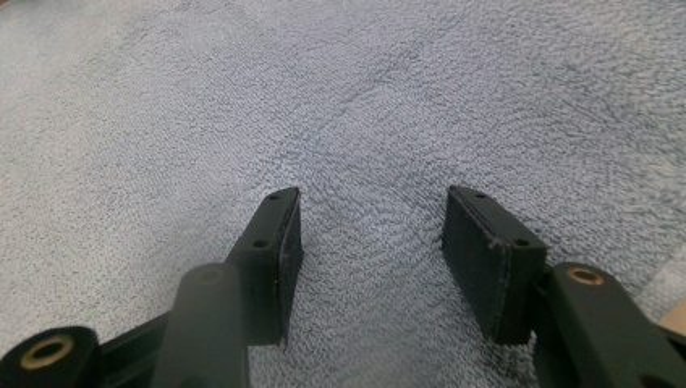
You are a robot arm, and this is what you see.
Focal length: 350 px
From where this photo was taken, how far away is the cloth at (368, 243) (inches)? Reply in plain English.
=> I'd estimate 4.8 inches.
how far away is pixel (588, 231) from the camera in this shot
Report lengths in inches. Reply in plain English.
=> Somewhere near 3.8 inches.
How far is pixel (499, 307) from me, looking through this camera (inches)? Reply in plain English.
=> The camera is 2.9 inches from pixel (499, 307).
